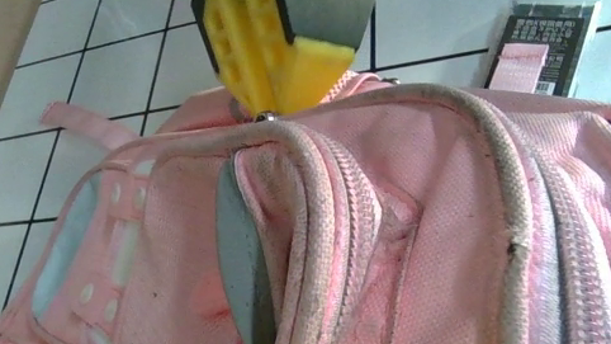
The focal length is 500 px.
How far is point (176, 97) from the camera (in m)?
0.440
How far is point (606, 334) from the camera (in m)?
0.093
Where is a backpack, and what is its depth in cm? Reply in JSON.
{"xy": [459, 257], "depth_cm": 11.1}
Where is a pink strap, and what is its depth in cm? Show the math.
Pixel: (517, 69)
Edge pixels: (499, 60), (539, 73)
Size in the image = √((539 - 499)² + (73 - 60)²) = 42 px
True size ≈ 2.6 cm
Distance from the camera = focal length · true size / size in the image = 500 · 2.6 / 42 = 31.0 cm
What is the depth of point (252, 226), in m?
0.107
